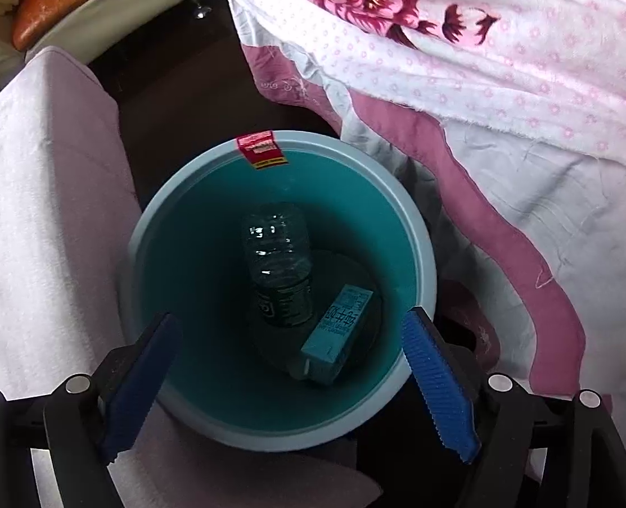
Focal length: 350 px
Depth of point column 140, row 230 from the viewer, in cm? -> 25.4 cm.
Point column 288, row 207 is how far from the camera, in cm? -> 32.4 cm.
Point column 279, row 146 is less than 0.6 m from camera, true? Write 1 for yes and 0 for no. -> 1
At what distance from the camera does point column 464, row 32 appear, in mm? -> 143 mm.
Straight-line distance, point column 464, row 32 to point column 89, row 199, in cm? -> 31.3 cm.
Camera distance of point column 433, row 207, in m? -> 0.292 m.
